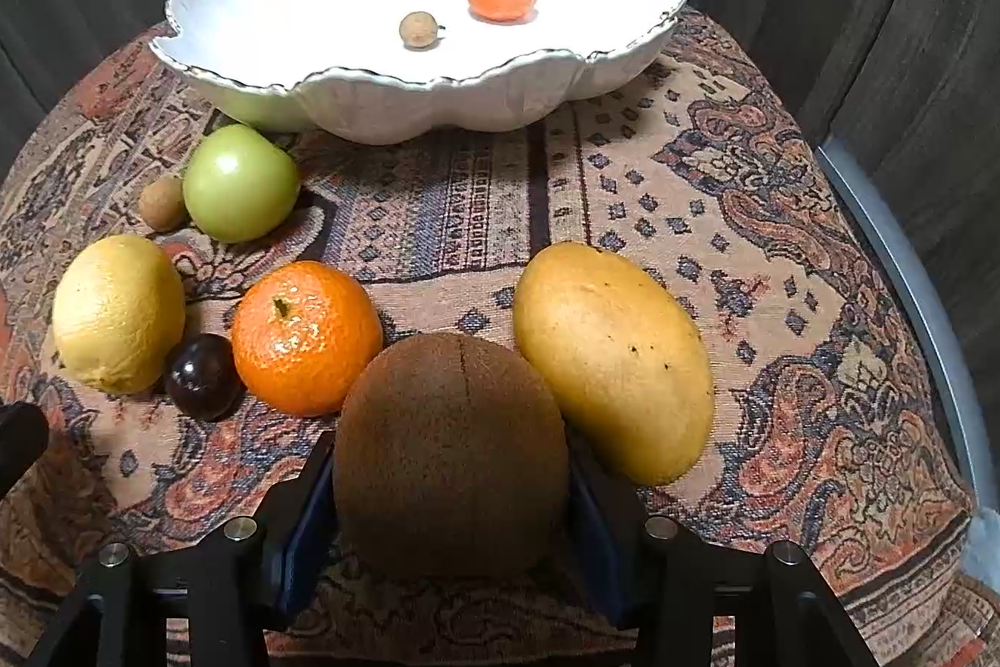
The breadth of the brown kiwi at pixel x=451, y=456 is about 5.0 centimetres.
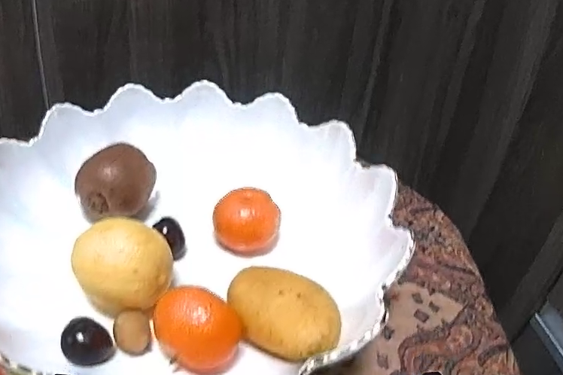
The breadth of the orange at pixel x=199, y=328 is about 4.7 centimetres.
